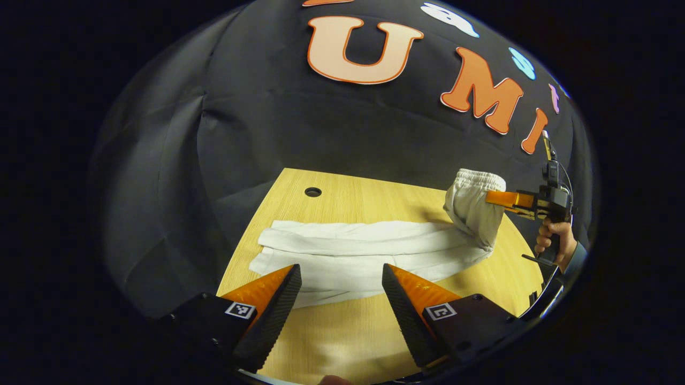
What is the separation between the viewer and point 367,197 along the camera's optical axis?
586 mm

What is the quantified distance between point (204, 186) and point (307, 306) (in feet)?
1.732

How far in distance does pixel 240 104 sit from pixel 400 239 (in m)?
0.660

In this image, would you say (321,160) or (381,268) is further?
(321,160)

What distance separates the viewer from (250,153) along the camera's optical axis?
0.537m

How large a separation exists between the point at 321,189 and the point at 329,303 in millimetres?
418

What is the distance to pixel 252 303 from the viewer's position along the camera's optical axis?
0.074 meters

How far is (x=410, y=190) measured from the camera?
2.238ft

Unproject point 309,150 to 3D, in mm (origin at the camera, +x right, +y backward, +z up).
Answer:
(-114, -584, 189)

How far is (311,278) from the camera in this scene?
299mm

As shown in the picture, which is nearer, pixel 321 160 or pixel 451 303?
pixel 451 303

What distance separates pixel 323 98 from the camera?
0.428 m

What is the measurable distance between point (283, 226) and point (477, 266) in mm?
566

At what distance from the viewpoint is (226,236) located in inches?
22.77

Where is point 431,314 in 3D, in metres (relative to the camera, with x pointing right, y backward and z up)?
(0.047, -0.060, -0.069)

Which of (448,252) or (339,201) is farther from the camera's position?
(339,201)

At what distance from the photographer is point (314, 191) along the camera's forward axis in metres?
0.572
